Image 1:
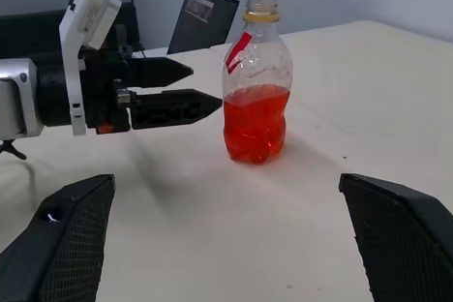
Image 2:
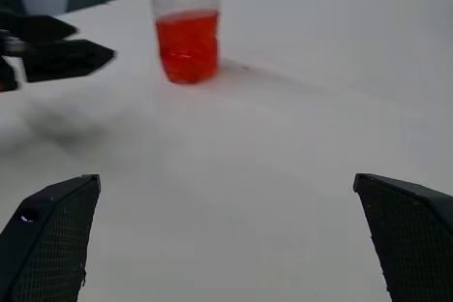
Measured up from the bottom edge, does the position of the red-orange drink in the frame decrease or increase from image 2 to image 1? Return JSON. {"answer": "decrease"}
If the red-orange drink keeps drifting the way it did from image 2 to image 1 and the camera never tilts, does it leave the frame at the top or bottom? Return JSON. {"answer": "bottom"}
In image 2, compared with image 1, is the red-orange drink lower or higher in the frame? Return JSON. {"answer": "higher"}
